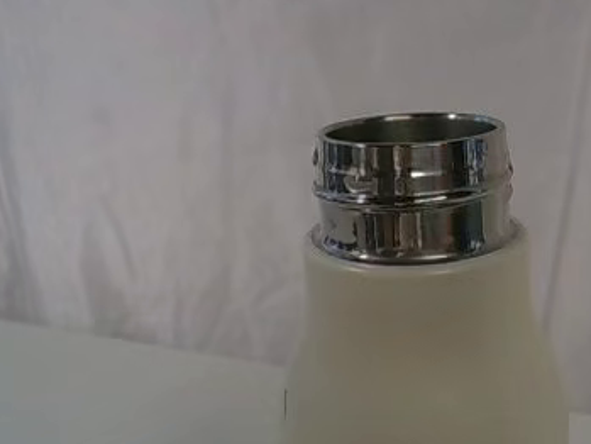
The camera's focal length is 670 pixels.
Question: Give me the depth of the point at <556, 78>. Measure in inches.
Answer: 16.3 in

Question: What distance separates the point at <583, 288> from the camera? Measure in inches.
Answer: 17.3 in

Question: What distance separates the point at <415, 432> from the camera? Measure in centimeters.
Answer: 12.8 cm

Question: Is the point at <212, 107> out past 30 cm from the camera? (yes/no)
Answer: yes

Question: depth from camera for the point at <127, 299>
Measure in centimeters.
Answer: 66.2 cm

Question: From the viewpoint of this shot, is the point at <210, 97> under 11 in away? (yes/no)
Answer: no

